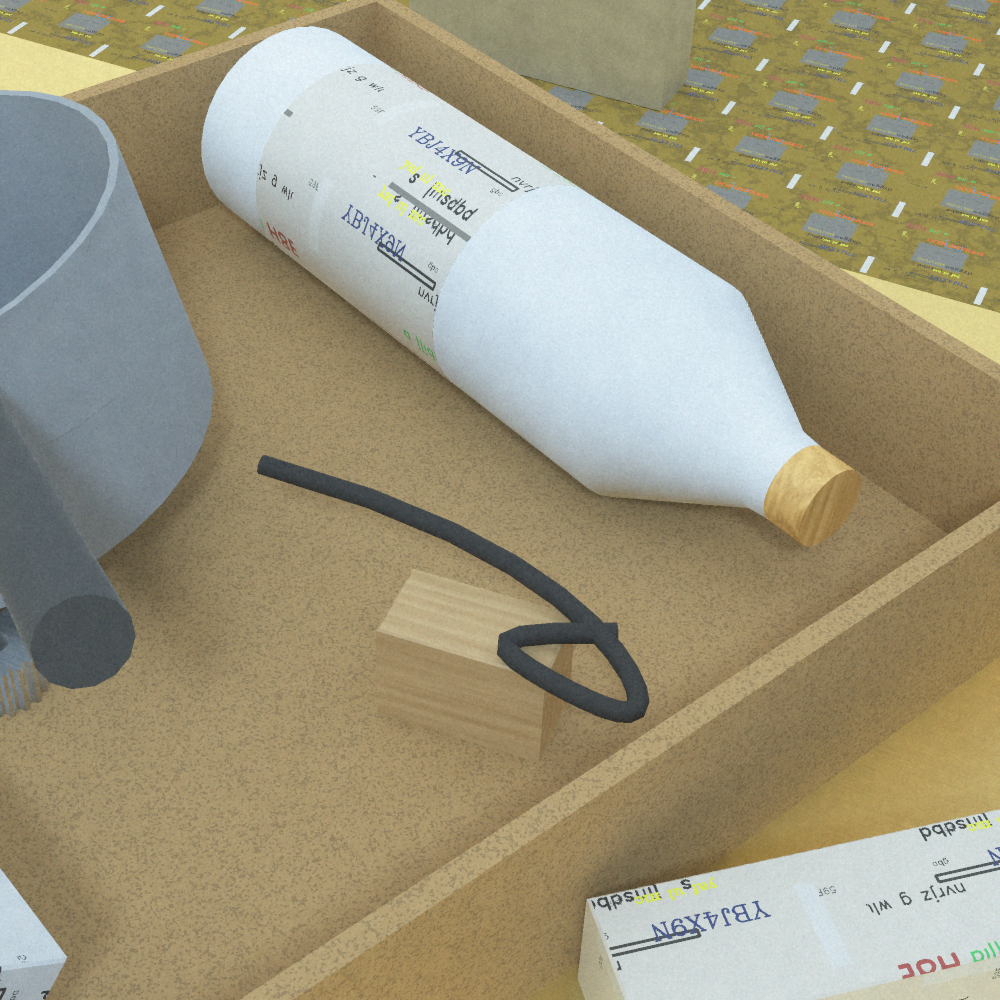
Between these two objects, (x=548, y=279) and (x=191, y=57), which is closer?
(x=548, y=279)

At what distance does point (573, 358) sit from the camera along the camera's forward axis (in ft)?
1.954

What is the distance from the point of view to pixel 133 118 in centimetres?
73.0

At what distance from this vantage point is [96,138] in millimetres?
585

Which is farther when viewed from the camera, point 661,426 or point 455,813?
point 661,426

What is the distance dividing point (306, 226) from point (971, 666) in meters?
0.302

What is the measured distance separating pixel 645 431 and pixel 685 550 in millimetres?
58

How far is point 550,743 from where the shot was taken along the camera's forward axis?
0.558 m

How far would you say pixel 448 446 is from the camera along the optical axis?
0.666 meters

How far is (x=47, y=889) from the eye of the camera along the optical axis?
0.510 meters

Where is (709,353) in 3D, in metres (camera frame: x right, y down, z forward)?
(0.070, -0.049, 0.588)

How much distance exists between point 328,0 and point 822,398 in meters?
2.483

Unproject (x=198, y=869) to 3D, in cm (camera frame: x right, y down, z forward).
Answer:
(-8.9, 10.9, 51.8)

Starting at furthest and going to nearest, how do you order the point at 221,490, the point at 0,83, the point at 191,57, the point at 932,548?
1. the point at 0,83
2. the point at 191,57
3. the point at 221,490
4. the point at 932,548

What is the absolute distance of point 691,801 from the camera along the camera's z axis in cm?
49.3

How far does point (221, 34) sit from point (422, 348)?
7.736 feet

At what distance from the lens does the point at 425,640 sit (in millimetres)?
535
